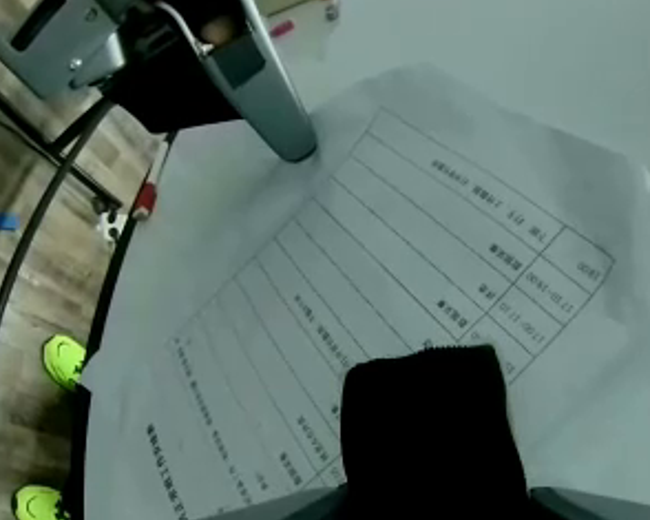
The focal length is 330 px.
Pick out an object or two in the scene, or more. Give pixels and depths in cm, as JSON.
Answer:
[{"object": "black block", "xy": [423, 463], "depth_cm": 9.7}]

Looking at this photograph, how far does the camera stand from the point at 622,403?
7.9 centimetres

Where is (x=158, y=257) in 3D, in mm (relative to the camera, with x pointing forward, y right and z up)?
(266, -129, 4)

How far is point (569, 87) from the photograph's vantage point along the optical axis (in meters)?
0.178

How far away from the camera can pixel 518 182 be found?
14.9 centimetres

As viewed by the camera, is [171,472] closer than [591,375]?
No

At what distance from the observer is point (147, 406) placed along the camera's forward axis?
0.191m

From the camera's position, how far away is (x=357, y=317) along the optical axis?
0.147m

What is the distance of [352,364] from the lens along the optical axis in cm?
13.6

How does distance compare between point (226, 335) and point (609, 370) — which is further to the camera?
point (226, 335)

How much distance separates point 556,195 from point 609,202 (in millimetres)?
27

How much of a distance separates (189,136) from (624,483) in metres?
0.449

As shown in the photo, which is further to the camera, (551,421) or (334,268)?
(334,268)

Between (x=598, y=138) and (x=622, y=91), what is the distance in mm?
63

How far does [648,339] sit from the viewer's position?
0.085m

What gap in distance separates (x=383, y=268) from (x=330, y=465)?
89 millimetres

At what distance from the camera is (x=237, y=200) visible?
0.822 ft

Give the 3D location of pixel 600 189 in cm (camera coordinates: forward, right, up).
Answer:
(12.8, 13.0, 4.1)
